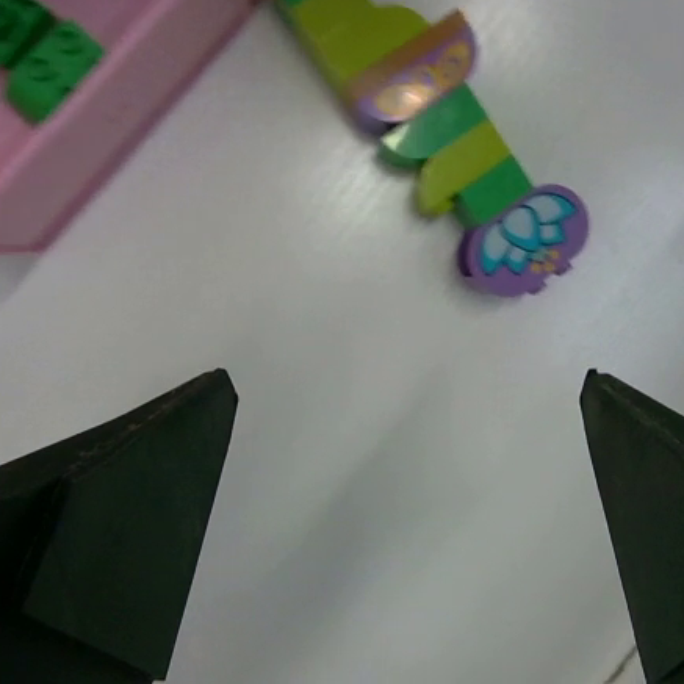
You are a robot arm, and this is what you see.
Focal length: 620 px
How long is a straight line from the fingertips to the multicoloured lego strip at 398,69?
17.4 centimetres.
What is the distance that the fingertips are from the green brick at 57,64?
22.1 centimetres.
